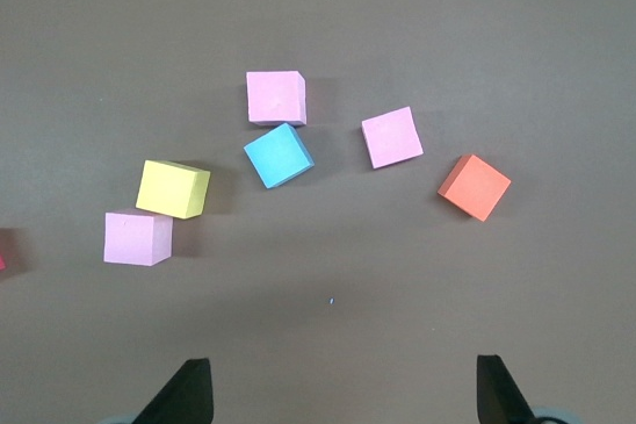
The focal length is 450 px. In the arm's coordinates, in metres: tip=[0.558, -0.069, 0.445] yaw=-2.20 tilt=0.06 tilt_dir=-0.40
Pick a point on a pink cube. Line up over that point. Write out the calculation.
Pink cube: at (274, 91)
Spot straight below the gripper: (367, 224)
Error right in the picture ~ -0.110 m
Error up in the picture ~ 0.171 m
Picture right, in the arm's axes = (cos(yaw), sin(yaw)) = (cos(-2.20), sin(-2.20)) = (-0.589, -0.808)
Picture up, in the arm's axes = (-sin(yaw), cos(yaw)) = (0.808, -0.589)
Move = error right * picture right + error up * picture up = -0.110 * (-0.589, -0.808) + 0.171 * (0.808, -0.589) = (0.203, -0.012) m
Goal = tip + move = (0.558, -0.069) + (0.203, -0.012) = (0.761, -0.081) m
Distance to move = sqrt(0.203**2 + (-0.012)**2) = 0.203 m
Lined up before moving (within 0.02 m)? 0.203 >= 0.02, so no
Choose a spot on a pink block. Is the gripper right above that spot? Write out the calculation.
Pink block: at (390, 134)
Spot straight below the gripper: (367, 224)
Error right in the picture ~ 0.030 m
Error up in the picture ~ 0.117 m
Picture right, in the arm's axes = (cos(yaw), sin(yaw)) = (cos(-2.20), sin(-2.20)) = (-0.589, -0.808)
Picture up, in the arm's axes = (-sin(yaw), cos(yaw)) = (0.808, -0.589)
Move = error right * picture right + error up * picture up = 0.030 * (-0.589, -0.808) + 0.117 * (0.808, -0.589) = (0.077, -0.093) m
Goal = tip + move = (0.558, -0.069) + (0.077, -0.093) = (0.635, -0.162) m
Distance to move = sqrt(0.077**2 + (-0.093)**2) = 0.121 m
Lined up (within 0.02 m)? 0.121 >= 0.02, so no
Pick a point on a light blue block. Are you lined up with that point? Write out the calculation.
Light blue block: at (280, 157)
Spot straight below the gripper: (367, 224)
Error right in the picture ~ -0.106 m
Error up in the picture ~ 0.091 m
Picture right, in the arm's axes = (cos(yaw), sin(yaw)) = (cos(-2.20), sin(-2.20)) = (-0.589, -0.808)
Picture up, in the arm's axes = (-sin(yaw), cos(yaw)) = (0.808, -0.589)
Move = error right * picture right + error up * picture up = -0.106 * (-0.589, -0.808) + 0.091 * (0.808, -0.589) = (0.136, 0.032) m
Goal = tip + move = (0.558, -0.069) + (0.136, 0.032) = (0.694, -0.037) m
Distance to move = sqrt(0.136**2 + 0.032**2) = 0.140 m
Lined up (within 0.02 m)? 0.140 >= 0.02, so no
